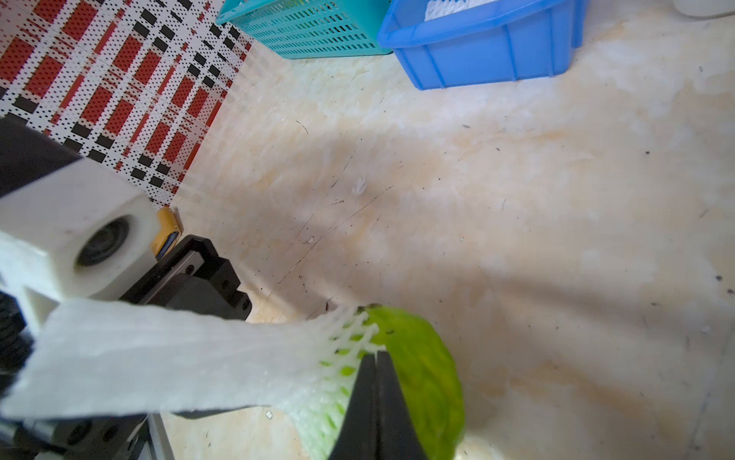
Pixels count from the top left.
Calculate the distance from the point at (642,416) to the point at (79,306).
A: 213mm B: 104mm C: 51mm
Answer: A
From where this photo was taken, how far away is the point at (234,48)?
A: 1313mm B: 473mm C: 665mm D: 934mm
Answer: C
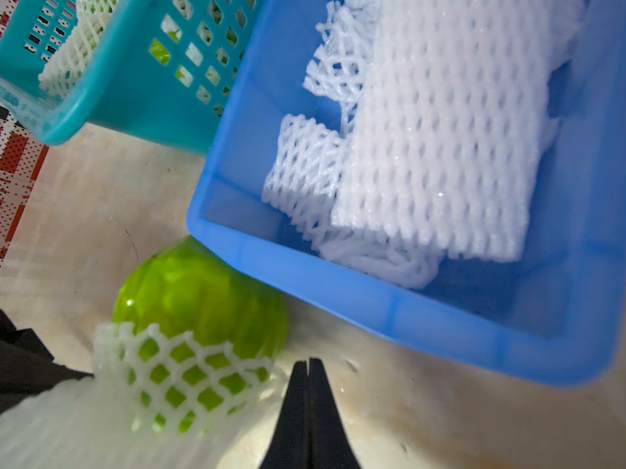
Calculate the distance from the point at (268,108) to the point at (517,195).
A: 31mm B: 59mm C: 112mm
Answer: C
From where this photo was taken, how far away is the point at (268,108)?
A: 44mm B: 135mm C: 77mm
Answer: B
